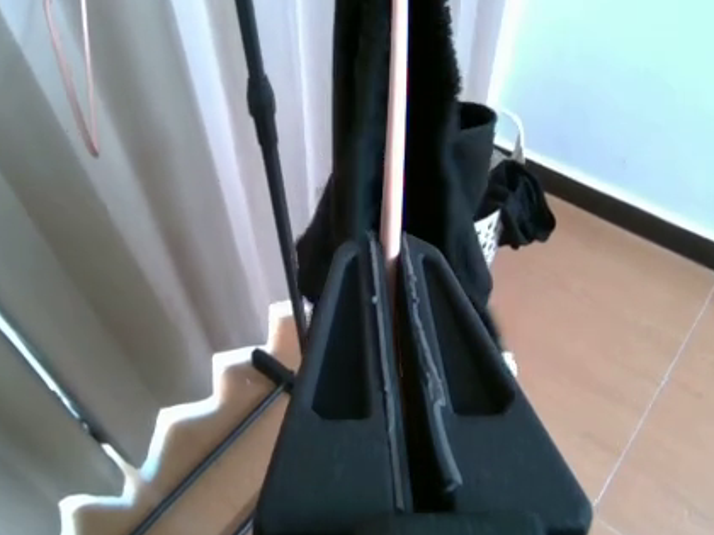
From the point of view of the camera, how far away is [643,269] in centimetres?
155.8

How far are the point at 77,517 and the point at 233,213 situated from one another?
723 mm

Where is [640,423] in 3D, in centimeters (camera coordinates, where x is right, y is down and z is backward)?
(63.7, 35.3, -124.3)

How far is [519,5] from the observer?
1.469 meters

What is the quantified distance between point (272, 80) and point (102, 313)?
20.04 inches

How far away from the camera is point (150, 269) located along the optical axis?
94.9 centimetres

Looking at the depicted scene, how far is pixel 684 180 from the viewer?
1.456 m

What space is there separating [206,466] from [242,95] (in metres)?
0.781

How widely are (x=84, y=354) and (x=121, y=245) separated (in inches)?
8.40

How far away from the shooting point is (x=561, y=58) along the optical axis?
1477mm

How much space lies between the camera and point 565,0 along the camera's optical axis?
4.528 ft

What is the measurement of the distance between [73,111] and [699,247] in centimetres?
154.7

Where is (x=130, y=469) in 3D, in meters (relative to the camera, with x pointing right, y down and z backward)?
(-0.483, 0.431, -1.155)

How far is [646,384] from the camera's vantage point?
4.295ft

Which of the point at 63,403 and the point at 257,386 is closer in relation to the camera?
the point at 63,403

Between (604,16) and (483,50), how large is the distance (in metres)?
0.308

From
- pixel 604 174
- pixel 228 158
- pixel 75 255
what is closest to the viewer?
pixel 75 255

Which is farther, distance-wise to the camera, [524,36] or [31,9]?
[524,36]

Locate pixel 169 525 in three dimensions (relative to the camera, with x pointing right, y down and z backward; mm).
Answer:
(-388, 534, -1119)

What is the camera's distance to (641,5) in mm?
1276

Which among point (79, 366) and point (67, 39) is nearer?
point (67, 39)

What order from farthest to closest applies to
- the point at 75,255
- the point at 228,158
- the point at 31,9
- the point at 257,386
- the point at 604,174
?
the point at 604,174 > the point at 257,386 > the point at 228,158 > the point at 75,255 > the point at 31,9

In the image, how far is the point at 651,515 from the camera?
1105mm
